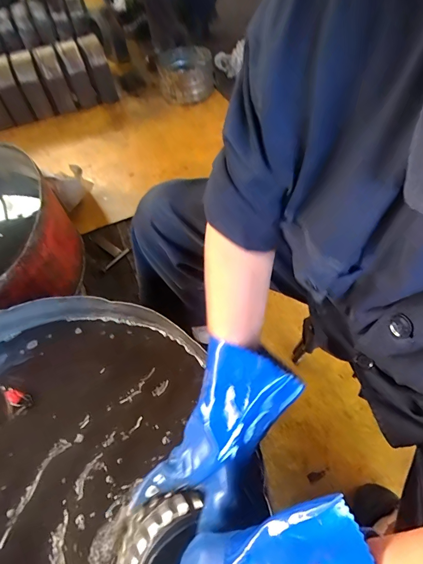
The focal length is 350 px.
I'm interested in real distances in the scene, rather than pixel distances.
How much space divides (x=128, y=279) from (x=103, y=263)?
117 millimetres

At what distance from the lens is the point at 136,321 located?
0.575 metres

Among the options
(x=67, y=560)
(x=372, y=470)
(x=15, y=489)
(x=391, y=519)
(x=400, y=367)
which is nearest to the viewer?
(x=400, y=367)

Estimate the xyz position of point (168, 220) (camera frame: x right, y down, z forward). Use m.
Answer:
(-0.059, -0.083, 0.470)

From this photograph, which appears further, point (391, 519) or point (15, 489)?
point (391, 519)

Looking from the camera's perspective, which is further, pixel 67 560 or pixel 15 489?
pixel 15 489

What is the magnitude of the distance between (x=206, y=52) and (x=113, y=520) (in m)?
1.579

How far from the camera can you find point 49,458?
0.474 meters

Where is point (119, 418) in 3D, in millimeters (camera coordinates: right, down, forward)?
(-132, 196, 497)

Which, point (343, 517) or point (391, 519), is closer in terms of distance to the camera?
point (343, 517)

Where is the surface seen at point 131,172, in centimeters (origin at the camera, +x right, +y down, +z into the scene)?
(-28.8, -39.5, 124.8)

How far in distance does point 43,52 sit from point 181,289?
133.1 cm

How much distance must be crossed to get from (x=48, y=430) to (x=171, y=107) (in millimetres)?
1279

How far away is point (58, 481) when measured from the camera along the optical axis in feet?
1.514

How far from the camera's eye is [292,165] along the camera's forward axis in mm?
276

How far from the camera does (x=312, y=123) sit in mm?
243

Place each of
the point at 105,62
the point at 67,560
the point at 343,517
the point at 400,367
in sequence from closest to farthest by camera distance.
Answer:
the point at 343,517
the point at 400,367
the point at 67,560
the point at 105,62

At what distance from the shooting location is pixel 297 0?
0.200 metres

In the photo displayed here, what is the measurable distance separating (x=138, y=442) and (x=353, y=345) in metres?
0.313

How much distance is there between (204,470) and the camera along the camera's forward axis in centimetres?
36.5

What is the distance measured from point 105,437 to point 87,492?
67 mm

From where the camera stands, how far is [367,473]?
0.693m

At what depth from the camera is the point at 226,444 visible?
0.356 metres
